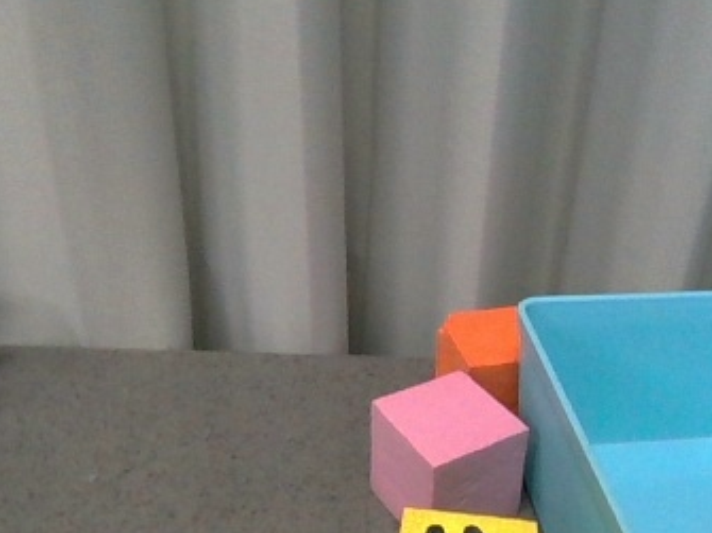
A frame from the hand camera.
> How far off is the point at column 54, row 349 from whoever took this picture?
The depth is 593mm.
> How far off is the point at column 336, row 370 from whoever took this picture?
The depth is 574mm.
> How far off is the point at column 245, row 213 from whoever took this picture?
The depth is 564mm.
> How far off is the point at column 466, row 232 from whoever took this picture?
The depth is 575mm.
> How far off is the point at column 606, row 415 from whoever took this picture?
The depth is 488mm.
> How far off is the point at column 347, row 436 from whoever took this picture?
The depth is 507mm.
